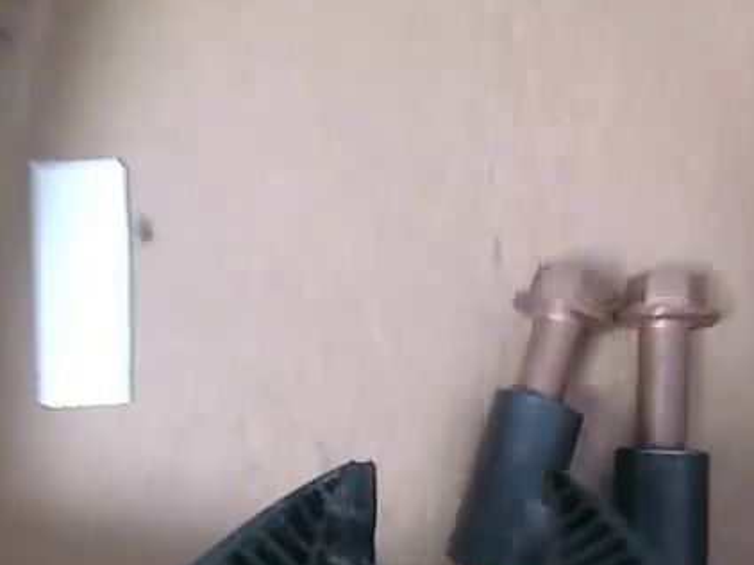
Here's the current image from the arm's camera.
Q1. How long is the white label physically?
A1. 5.2 cm

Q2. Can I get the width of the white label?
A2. 1.9 cm

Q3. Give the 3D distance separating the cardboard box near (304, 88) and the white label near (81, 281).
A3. 6.3 cm

